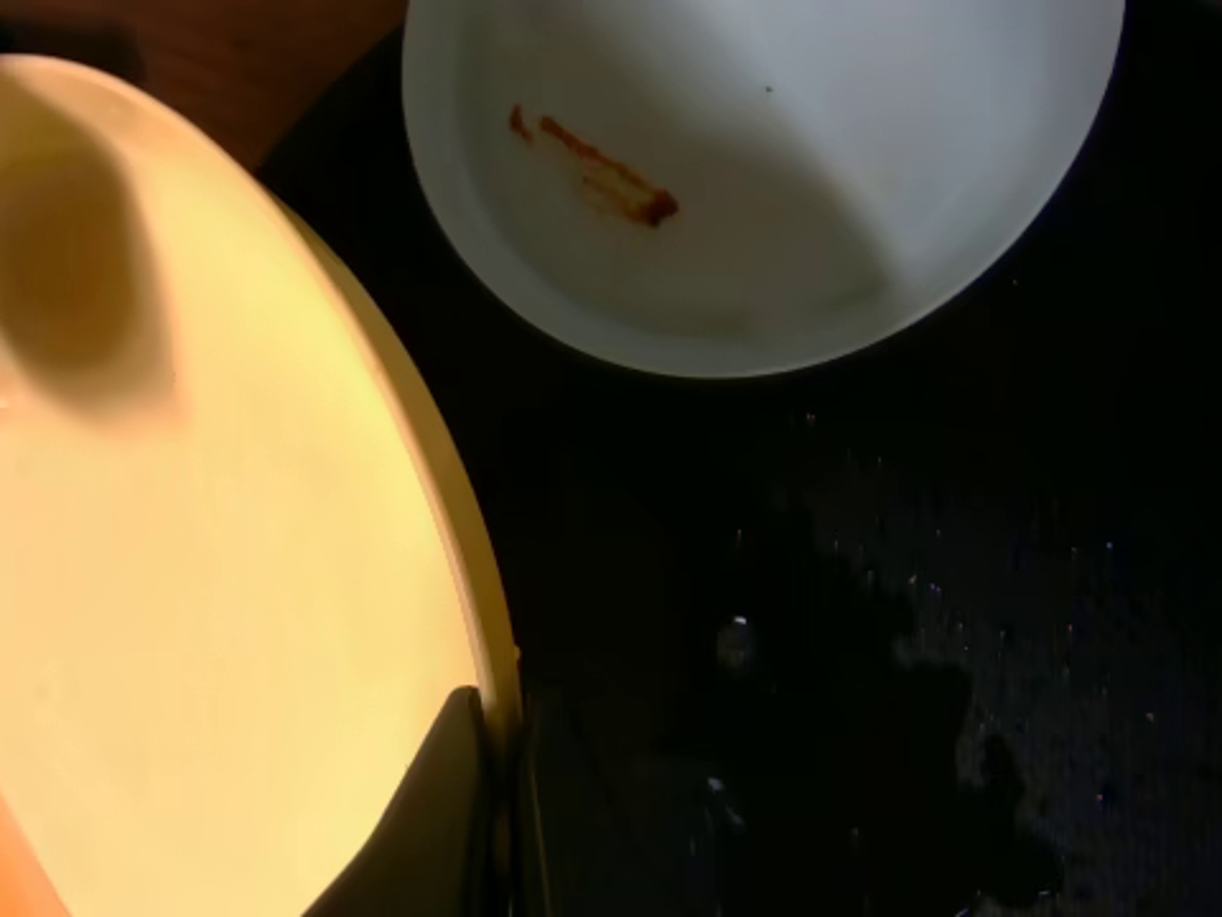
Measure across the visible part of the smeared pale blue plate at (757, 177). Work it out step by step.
Real span ~ 16.4 cm
Opposite edges: (423, 189), (1055, 189)
Span in pixels = 1055 - 423 = 632 px
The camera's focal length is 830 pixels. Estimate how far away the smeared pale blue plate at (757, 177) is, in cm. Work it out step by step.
Distance = focal length * real span / span in pixels = 830 * 16.4 / 632 = 21.5 cm
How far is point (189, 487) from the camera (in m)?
0.136
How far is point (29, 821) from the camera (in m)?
0.161
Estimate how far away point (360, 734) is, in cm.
11.8
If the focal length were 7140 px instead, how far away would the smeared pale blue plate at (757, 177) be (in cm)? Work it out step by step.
Distance = focal length * real span / span in pixels = 7140 * 16.4 / 632 = 185.3 cm
